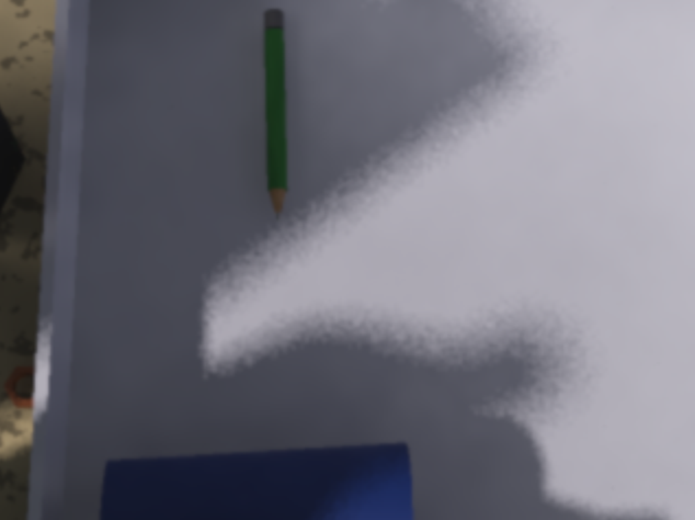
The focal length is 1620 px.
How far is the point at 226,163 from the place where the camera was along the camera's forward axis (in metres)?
0.682

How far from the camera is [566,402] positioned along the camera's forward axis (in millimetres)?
672

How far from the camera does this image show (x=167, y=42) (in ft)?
2.265

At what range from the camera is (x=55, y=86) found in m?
0.609

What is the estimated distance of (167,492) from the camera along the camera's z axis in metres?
0.593

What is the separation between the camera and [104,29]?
0.690 meters

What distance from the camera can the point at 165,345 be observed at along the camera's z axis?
665mm

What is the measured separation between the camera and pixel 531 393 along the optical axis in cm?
67.1

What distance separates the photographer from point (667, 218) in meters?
0.690
